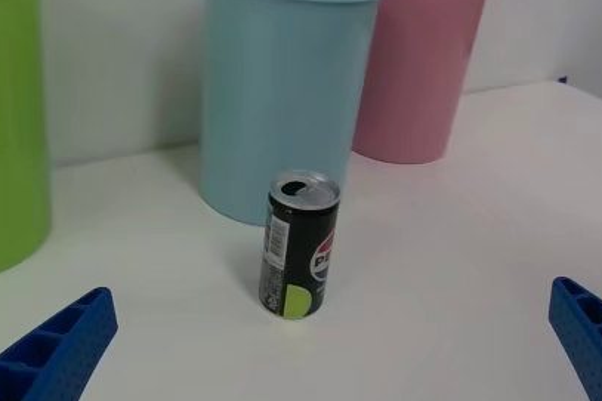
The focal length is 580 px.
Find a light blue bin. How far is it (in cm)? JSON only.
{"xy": [281, 65], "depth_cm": 48.2}
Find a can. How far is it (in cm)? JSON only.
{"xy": [299, 233], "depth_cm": 41.2}
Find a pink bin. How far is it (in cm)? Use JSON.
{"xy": [428, 25], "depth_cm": 63.0}
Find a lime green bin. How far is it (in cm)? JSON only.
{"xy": [15, 141], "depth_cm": 41.9}
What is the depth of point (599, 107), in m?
0.99
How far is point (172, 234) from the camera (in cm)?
52.6
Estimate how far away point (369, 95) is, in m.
0.67
